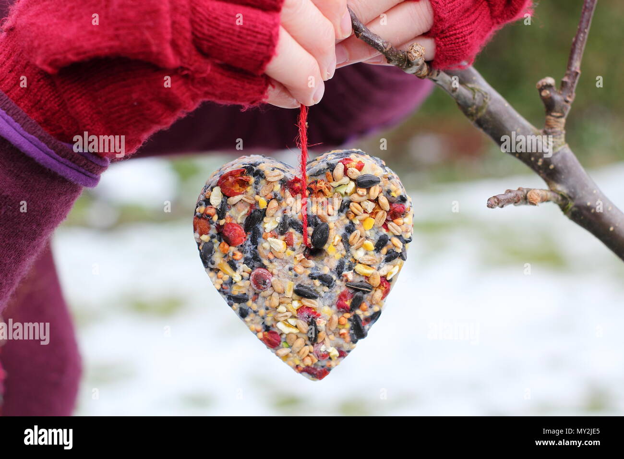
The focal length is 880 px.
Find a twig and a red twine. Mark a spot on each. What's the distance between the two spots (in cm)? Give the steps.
Twig: pixel (524, 197), depth ~ 37.0 cm
Red twine: pixel (303, 165), depth ~ 36.4 cm
Difference across the image ~ 9.5 cm
Depth difference = 37.0 - 36.4 = 0.6 cm
Straight-line distance = sqrt(difference across the image**2 + depth difference**2) = sqrt(9.5**2 + 0.6**2) = 9.5 cm
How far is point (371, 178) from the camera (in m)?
0.368
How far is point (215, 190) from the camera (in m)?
0.366
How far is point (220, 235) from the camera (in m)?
0.369
